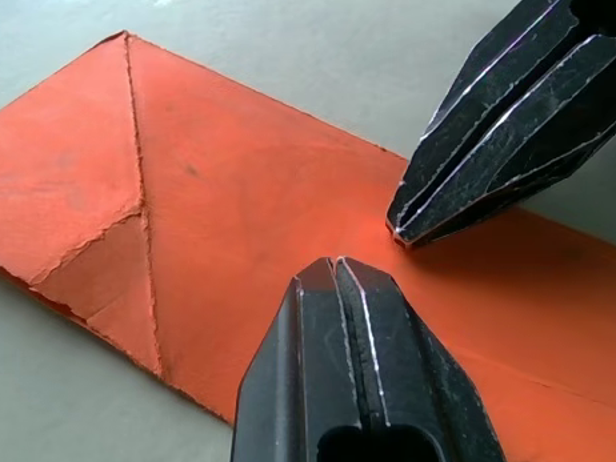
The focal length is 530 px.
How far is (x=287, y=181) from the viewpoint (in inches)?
4.57

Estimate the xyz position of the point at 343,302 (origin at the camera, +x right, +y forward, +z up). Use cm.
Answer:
(0.5, 7.8, -1.1)

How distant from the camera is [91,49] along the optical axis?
0.471 feet

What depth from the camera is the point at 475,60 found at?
110 mm

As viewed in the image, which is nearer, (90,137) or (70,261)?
(70,261)

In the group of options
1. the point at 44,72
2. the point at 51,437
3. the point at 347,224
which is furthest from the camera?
the point at 44,72

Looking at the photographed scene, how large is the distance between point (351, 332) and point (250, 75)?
93mm

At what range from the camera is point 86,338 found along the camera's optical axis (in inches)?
3.68

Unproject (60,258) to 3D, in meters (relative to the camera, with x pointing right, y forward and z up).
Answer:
(-0.046, 0.097, -0.005)

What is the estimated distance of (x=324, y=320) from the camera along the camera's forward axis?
0.233 ft

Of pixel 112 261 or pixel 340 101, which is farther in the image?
pixel 340 101

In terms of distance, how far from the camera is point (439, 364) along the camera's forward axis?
69 mm

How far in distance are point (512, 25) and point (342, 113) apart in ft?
0.144

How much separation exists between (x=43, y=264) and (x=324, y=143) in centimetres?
6.6

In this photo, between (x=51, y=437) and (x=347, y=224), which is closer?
(x=51, y=437)

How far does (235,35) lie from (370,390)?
12.2 centimetres

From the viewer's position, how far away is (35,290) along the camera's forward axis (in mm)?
94

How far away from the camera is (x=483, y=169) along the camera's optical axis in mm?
98

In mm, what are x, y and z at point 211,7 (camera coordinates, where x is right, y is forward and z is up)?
(-30, 163, 69)

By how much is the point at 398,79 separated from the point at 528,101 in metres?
0.054

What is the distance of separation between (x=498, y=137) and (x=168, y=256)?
0.065 meters

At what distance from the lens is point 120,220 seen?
102mm

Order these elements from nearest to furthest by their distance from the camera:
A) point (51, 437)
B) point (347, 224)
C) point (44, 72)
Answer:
point (51, 437) < point (347, 224) < point (44, 72)
